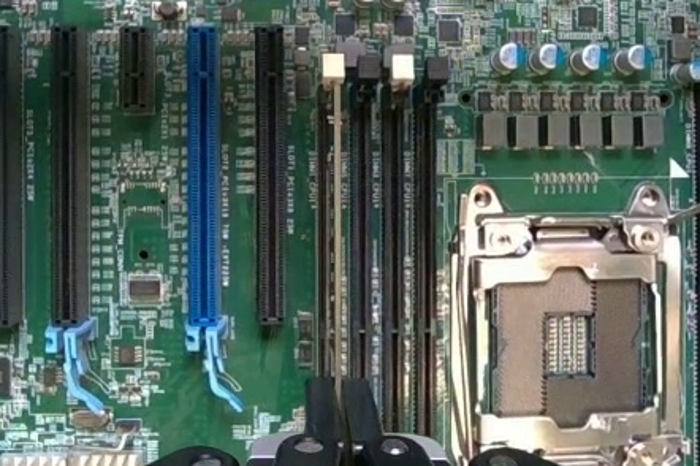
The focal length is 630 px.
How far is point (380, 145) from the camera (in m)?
0.20
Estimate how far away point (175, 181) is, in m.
0.20
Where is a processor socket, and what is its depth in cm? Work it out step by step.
Pixel: (566, 301)
Edges: (452, 341), (681, 341)
Size in the image = 681 - 452 = 229 px
Real size ≈ 7.7 cm
Depth = focal length * real size / size in the image = 630 * 7.7 / 229 = 21.2 cm
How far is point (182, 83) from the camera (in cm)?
19.7
